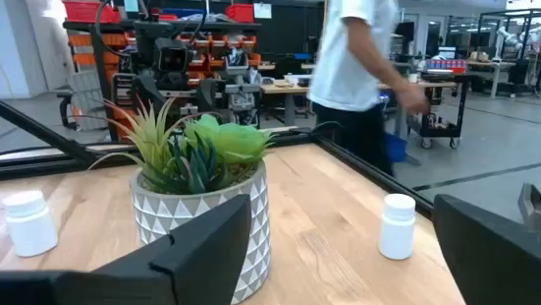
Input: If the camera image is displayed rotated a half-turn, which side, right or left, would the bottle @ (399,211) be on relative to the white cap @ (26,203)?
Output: left
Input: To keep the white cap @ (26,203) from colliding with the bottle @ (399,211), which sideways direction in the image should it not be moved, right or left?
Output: right
